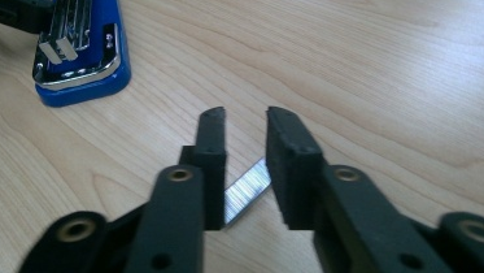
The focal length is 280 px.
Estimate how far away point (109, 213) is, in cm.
13.4
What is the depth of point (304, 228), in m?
0.078
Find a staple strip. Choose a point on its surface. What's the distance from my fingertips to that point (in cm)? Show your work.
Where the fingertips would meet: at (245, 138), depth ≈ 11.2 cm
Staple strip: at (245, 191), depth ≈ 13.3 cm
Forward = object depth - fingertip depth = 13.3 - 11.2 = 2.1 cm
Right of the fingertips ≈ 0.2 cm
Down from the fingertips ≈ 2.7 cm
Total distance = sqrt(forward^2 + right^2 + down^2) = sqrt(2.1^2 + 0.2^2 + 2.7^2) = 3.4 cm
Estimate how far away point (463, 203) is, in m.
0.127
